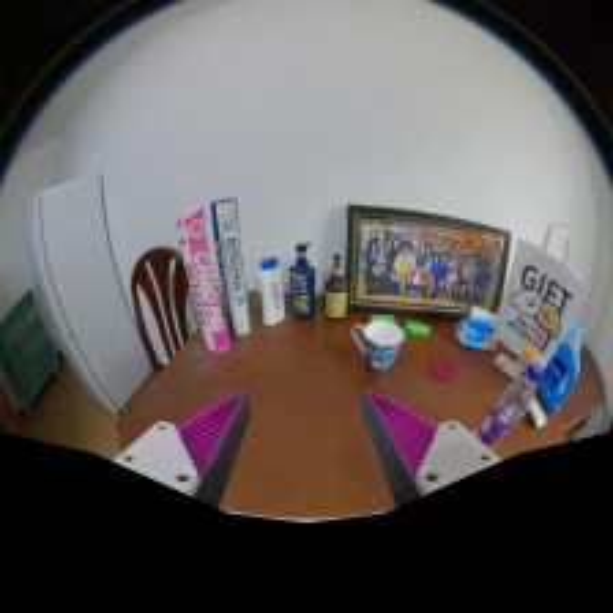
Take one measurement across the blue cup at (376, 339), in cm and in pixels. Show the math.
Real size ≈ 10.6 cm
Edge pixels: (361, 324), (394, 357)
Size in the image = √((394 − 361)² + (357 − 324)²) = 47 px
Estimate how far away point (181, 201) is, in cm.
77.4
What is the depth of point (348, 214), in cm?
67.6
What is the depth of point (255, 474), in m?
0.336
